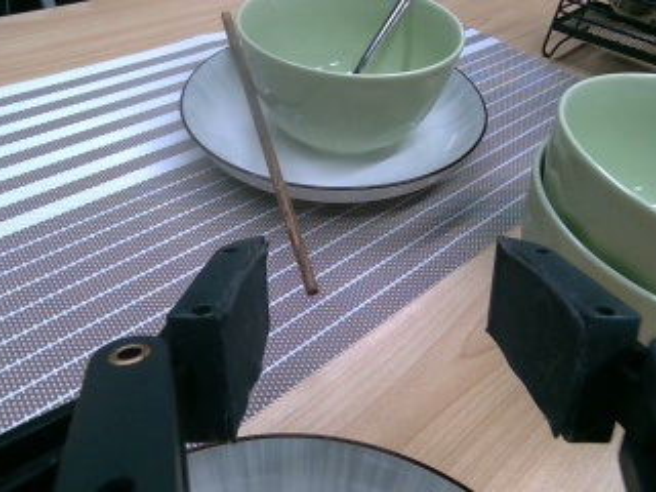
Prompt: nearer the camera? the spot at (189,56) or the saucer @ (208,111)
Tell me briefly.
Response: Going with the saucer @ (208,111).

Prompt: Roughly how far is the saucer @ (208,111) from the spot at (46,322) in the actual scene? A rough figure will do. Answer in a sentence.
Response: I get 164 millimetres.

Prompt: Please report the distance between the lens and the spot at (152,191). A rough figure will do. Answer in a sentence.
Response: The spot at (152,191) sits about 270 millimetres away.

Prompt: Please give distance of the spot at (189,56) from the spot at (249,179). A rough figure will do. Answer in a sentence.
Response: They're about 252 millimetres apart.

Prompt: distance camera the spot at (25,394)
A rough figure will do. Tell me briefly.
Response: 165 millimetres from the camera.

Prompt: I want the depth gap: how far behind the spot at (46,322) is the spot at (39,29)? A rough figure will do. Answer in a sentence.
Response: That's about 196 millimetres.

